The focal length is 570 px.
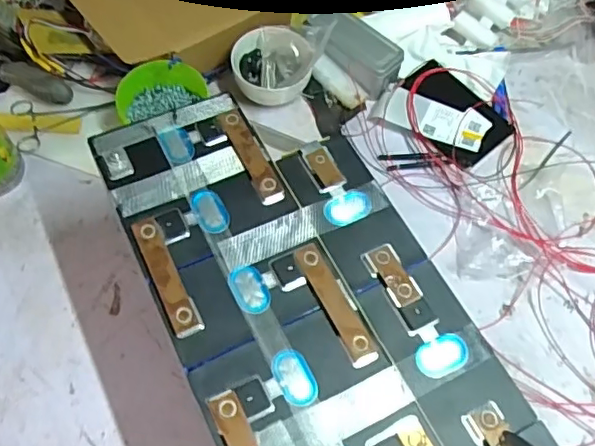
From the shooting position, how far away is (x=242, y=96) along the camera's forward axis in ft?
2.695

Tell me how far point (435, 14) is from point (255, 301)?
625mm

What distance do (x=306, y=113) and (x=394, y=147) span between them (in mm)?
136

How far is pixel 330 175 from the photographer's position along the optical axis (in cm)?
52.8

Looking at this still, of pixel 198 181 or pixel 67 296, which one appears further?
pixel 67 296

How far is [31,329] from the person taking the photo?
2.080ft

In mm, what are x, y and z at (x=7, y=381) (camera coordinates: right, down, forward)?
(-317, 173, 609)

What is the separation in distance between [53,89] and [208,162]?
0.376 meters

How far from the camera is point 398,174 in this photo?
0.781 metres

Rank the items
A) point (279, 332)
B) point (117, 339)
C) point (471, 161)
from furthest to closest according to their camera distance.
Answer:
point (471, 161)
point (117, 339)
point (279, 332)

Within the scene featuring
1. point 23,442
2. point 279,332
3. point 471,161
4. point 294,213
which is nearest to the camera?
point 279,332

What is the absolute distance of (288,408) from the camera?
0.427 m

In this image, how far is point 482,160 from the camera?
795mm

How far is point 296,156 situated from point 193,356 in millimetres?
207

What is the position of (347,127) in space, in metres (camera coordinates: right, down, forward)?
(0.070, -0.134, 0.806)

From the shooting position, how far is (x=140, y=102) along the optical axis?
29.25 inches

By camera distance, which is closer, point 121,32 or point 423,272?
point 423,272

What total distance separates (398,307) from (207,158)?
0.215 m

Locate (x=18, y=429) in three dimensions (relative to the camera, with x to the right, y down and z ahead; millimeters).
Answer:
(-295, 218, 590)

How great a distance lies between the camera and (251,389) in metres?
0.427

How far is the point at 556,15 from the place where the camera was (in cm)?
93.4

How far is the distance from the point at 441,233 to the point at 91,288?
44.0cm

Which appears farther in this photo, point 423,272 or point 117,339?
point 117,339
